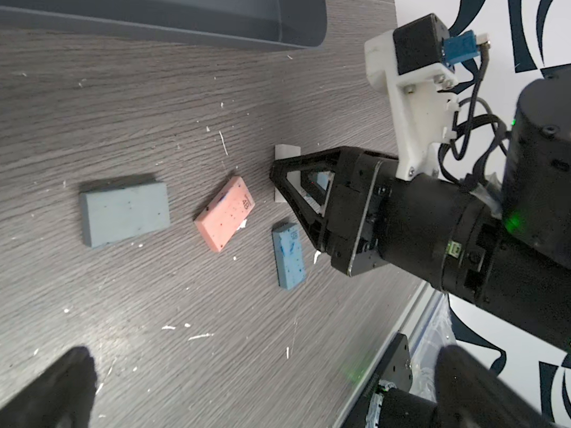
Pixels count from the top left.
(1) how far is the grey eraser at 123,213 in front of gripper along the direction its pointing
Solution: 91 millimeters
(2) Is the grey eraser at 123,213 left or right of the robot hand?
Solution: left
(3) gap between jaw tips and the blue eraser at 286,235?
Solution: 194 millimeters
(4) Sideways distance, fingertips to the pink eraser at 225,213?
Solution: 21 millimeters to the left
(5) How far forward is the pink eraser at 225,213, measured from the fingertips along where the gripper points?
Solution: 137 millimeters
